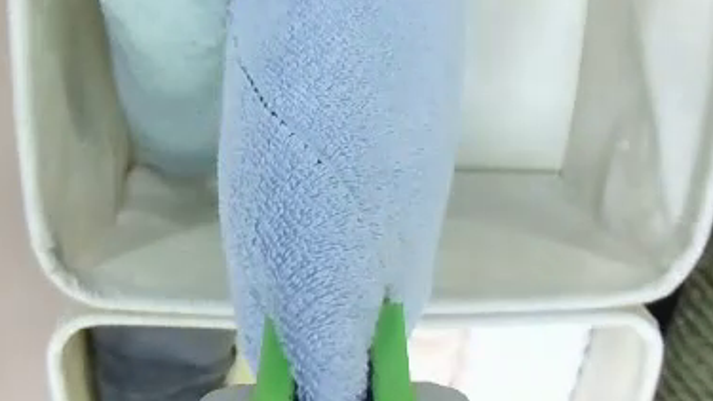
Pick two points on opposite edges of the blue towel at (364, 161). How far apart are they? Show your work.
Physical size ≈ 5.2 cm
Edge pixels: (221, 152), (451, 167)
Size in the image = √((451 − 221)² + (167 − 152)²) = 230 px
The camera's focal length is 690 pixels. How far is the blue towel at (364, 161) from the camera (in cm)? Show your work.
Depth = focal length × physical size ÷ size in the image = 690 × 5.2 ÷ 230 = 15.6 cm
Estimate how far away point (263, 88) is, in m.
0.145
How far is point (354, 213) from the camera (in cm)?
13.6
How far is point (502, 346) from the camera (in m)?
0.352
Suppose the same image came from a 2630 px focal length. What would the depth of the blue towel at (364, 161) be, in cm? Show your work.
Depth = focal length × physical size ÷ size in the image = 2630 × 5.2 ÷ 230 = 59.5 cm
